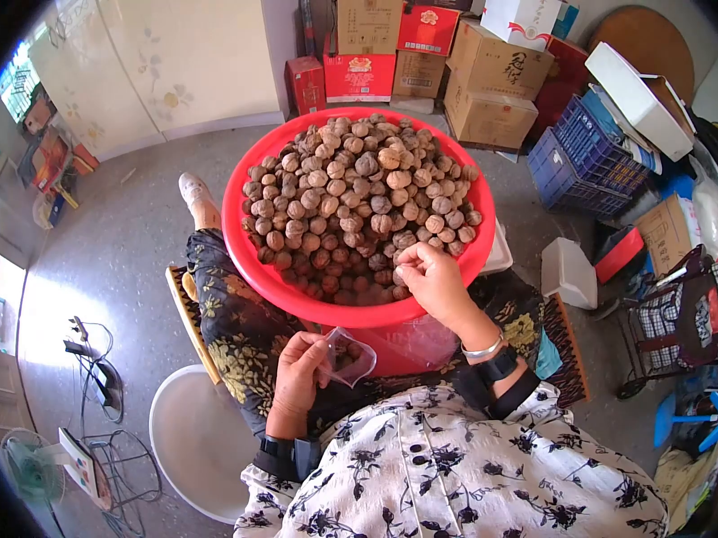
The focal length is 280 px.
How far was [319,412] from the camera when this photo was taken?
1.351 ft

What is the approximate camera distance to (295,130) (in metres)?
0.578

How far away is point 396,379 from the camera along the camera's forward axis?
0.531 metres

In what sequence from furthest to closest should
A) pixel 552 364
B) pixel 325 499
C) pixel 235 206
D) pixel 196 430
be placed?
pixel 196 430 → pixel 552 364 → pixel 235 206 → pixel 325 499

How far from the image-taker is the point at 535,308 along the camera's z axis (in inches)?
20.39

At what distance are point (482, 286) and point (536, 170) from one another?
862 mm

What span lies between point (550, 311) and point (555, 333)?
6.3 centimetres

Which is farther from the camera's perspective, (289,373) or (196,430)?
(196,430)

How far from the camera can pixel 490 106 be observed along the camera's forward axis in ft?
3.075

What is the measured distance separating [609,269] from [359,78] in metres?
1.469

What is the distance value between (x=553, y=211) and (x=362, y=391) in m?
1.178

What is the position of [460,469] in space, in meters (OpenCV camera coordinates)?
(0.095, 0.192, 0.200)

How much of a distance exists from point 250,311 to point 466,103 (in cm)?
116.4

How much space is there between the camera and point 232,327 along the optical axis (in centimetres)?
41.9

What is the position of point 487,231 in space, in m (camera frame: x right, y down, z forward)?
(0.238, -0.070, 0.470)

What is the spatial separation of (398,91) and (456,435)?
1474 mm

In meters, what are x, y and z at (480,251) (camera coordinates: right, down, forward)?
(0.214, -0.033, 0.457)

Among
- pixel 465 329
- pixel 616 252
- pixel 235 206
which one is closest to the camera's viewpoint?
pixel 465 329

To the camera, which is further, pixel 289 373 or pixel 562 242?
pixel 562 242

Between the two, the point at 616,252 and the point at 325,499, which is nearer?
the point at 325,499

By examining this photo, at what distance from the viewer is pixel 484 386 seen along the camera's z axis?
327 mm

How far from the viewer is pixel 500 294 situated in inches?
22.47

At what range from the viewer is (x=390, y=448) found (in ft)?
0.836
